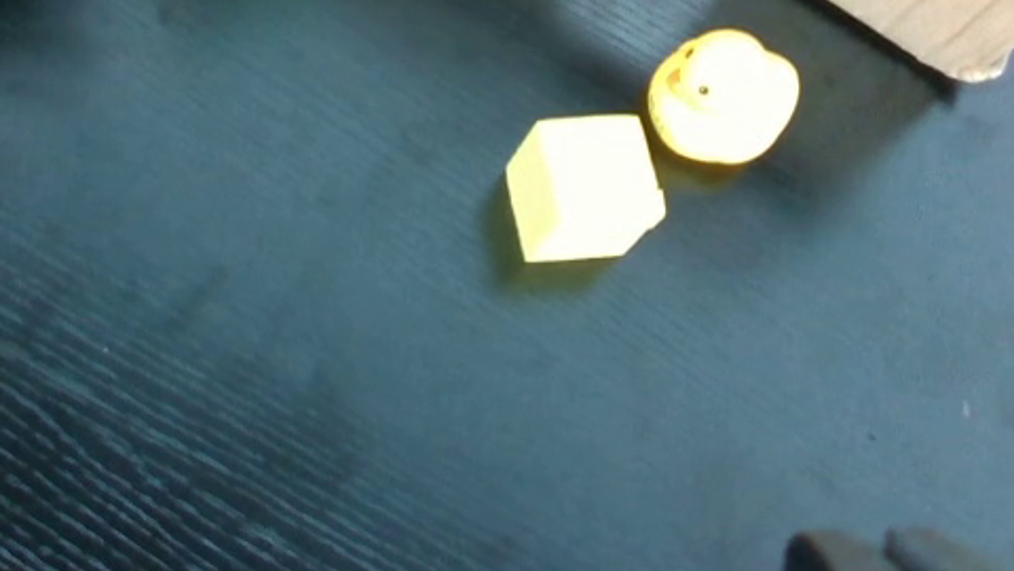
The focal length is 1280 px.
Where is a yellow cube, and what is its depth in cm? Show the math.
Location: (586, 195)
Edge pixels: (510, 194), (656, 181)
Span in the image = √((656 − 510)² + (194 − 181)²) = 147 px
True span ≈ 4.9 cm
Distance = focal length × true span ÷ span in the image = 1280 × 4.9 ÷ 147 = 42.7 cm
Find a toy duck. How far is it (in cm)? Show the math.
Location: (721, 96)
Edge pixels: (682, 155), (759, 43)
Span in the image = √((759 − 682)² + (155 − 43)²) = 136 px
True span ≈ 4.5 cm
Distance = focal length × true span ÷ span in the image = 1280 × 4.5 ÷ 136 = 42.4 cm
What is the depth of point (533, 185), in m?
0.422
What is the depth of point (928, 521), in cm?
43.0
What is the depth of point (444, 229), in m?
0.430
